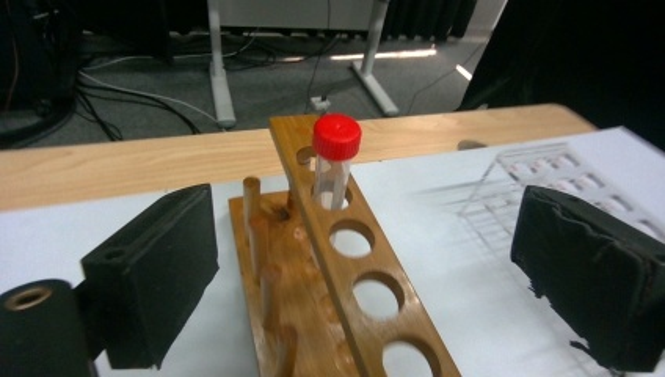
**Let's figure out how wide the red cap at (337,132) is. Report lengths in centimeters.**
1.9 centimeters or so.

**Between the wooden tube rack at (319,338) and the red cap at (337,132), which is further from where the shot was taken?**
The wooden tube rack sits farther back.

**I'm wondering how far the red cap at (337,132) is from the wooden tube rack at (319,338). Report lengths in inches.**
Approximately 4.9 inches.

